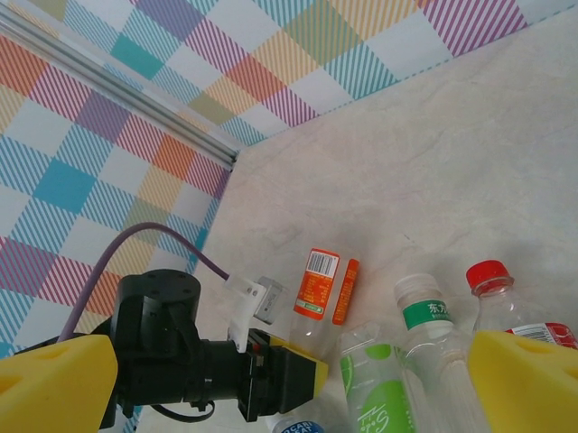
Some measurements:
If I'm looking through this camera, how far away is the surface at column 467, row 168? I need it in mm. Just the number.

380

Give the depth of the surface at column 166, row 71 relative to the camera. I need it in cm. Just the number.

70.0

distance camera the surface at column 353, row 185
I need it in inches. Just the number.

19.9

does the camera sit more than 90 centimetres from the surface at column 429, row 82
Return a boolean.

False

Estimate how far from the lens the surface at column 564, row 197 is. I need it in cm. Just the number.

29.7

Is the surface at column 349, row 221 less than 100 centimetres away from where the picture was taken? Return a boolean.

True

